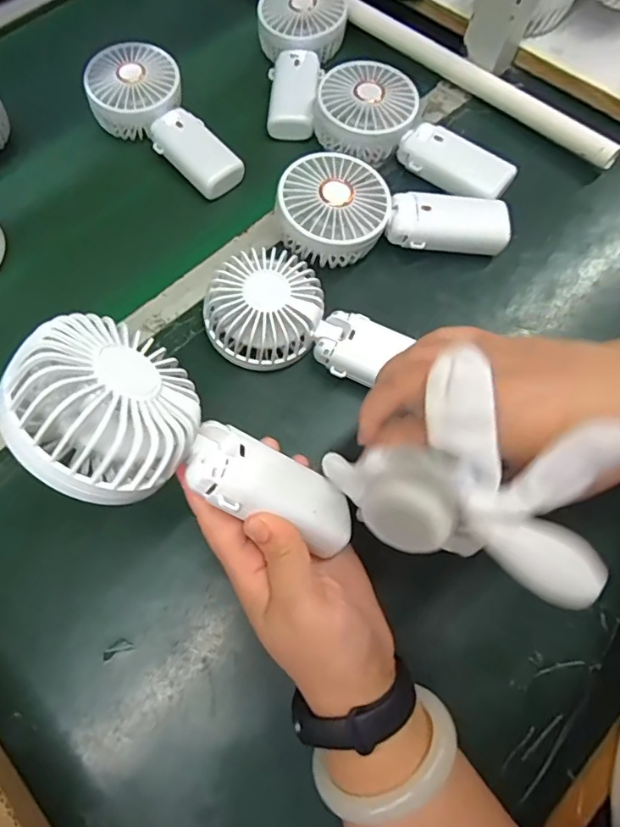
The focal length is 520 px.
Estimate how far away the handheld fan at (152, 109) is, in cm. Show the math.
Opposite edges: (108, 46), (212, 200)
Actual span ~ 17.2 cm
Span in the image = sqrt((212 - 108)**2 + (200 - 46)**2) = 186 px
Distance from the camera = focal length * actual span / span in the image = 520 * 17.2 / 186 = 48.1 cm
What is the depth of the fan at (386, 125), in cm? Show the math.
Opposite edges: (315, 97), (517, 170)
Actual span ~ 19.0 cm
Span in the image = sqrt((517 - 315)**2 + (170 - 97)**2) = 215 px
Distance from the camera = focal length * actual span / span in the image = 520 * 19.0 / 215 = 46.0 cm
